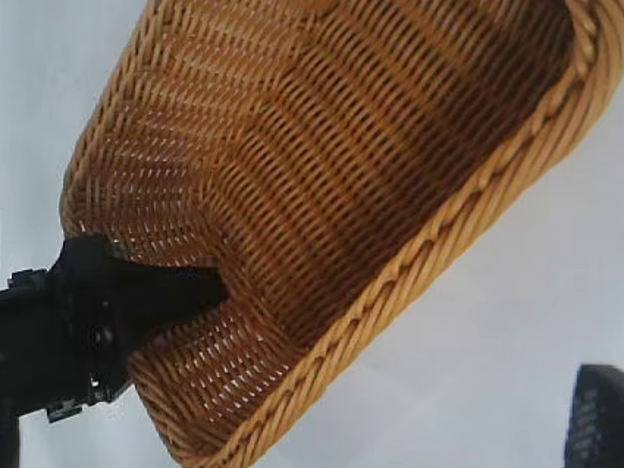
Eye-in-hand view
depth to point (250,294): 41.3 centimeters.
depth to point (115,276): 34.9 centimeters.
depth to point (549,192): 31.1 centimeters.
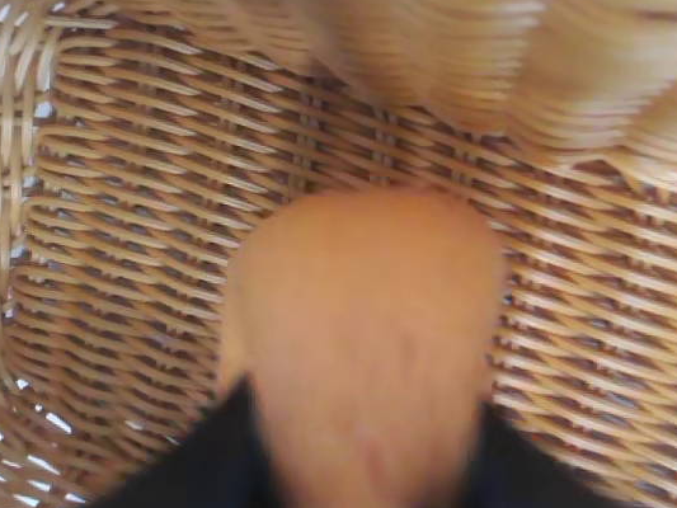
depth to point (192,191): 17.5 centimeters.
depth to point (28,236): 18.9 centimeters.
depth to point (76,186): 18.3 centimeters.
